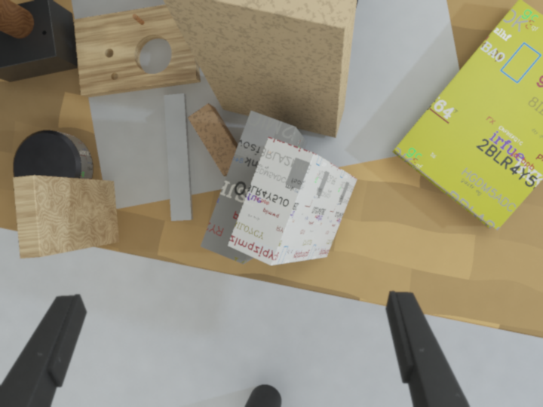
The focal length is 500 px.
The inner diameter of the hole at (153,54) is 0.044 m.
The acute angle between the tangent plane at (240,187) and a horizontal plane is 0 degrees.
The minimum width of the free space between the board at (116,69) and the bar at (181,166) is 0.011 m.
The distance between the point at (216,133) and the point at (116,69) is 0.144 m.
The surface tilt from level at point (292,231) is 78 degrees.
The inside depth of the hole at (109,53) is 0.012 m.
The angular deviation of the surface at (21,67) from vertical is 1 degree.
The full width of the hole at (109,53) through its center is 0.011 m.
